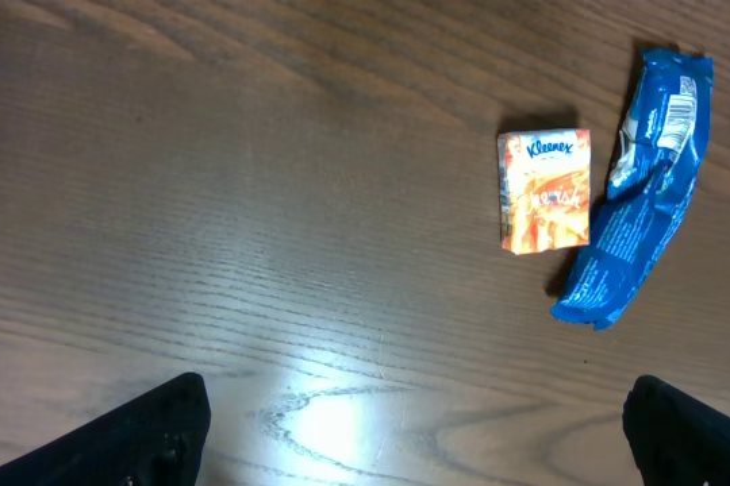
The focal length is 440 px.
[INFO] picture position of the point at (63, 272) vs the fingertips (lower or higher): higher
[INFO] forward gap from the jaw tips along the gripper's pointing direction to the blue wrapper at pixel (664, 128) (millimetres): 207
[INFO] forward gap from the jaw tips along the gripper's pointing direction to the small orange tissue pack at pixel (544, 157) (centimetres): 18.7
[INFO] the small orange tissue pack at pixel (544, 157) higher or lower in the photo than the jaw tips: higher
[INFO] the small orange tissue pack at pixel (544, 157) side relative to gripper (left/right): right
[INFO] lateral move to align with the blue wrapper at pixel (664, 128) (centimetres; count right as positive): +15.8
